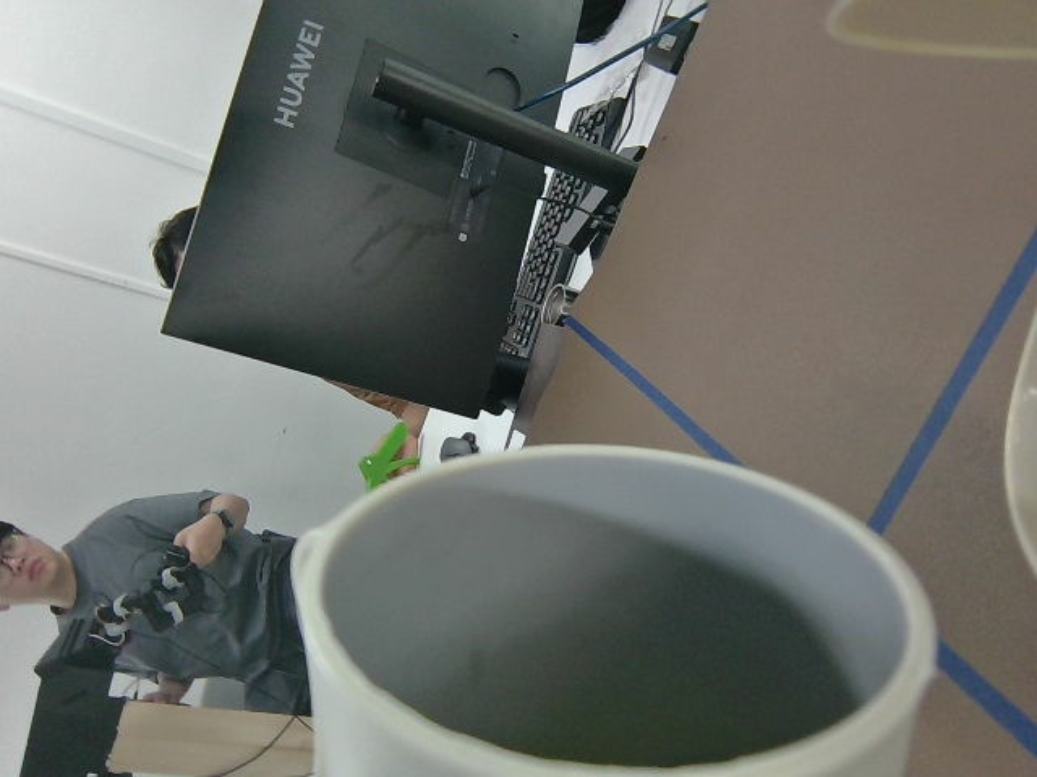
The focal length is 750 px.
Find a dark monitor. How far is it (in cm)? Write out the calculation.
Pixel: (358, 235)
Opposite edges: (224, 128), (531, 210)
Size in pixels = sqrt((531 - 224)^2 + (210 - 128)^2) = 318 px
Real size ≈ 31.1 cm
Depth = focal length * real size / size in pixels = 750 * 31.1 / 318 = 73.3 cm
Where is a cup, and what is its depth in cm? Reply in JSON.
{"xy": [553, 611], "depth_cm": 14.4}
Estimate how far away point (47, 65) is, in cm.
212.6
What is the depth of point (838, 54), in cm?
46.7
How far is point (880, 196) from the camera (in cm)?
40.5
